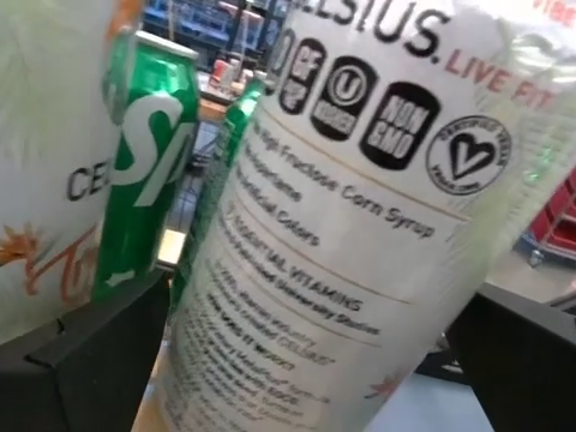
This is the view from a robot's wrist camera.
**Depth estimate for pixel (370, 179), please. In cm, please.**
6 cm.

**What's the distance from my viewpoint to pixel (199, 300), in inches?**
3 in.

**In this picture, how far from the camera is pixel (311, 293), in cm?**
7 cm.

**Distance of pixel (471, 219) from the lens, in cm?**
6 cm.

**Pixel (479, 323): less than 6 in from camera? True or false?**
True.

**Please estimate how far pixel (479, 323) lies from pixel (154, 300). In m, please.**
0.08 m.

